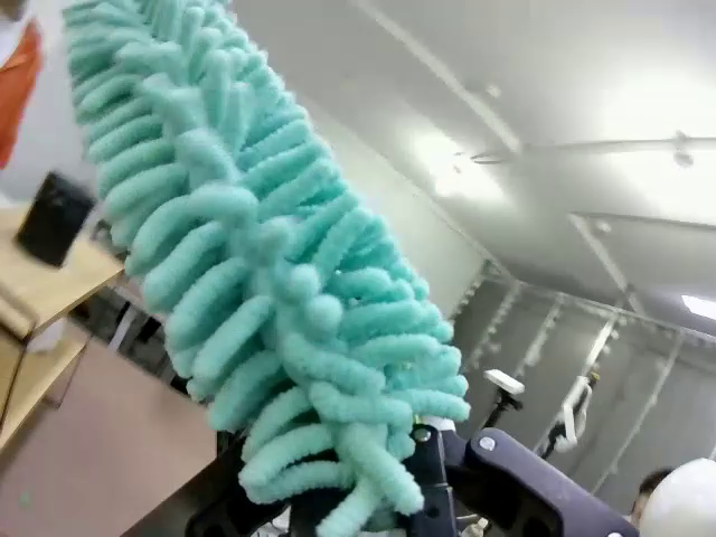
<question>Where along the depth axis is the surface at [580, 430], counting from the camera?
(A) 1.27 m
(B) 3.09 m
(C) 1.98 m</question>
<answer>A</answer>
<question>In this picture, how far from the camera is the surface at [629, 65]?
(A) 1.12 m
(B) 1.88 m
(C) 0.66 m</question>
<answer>A</answer>
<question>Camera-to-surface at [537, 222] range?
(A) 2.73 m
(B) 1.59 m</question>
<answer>A</answer>
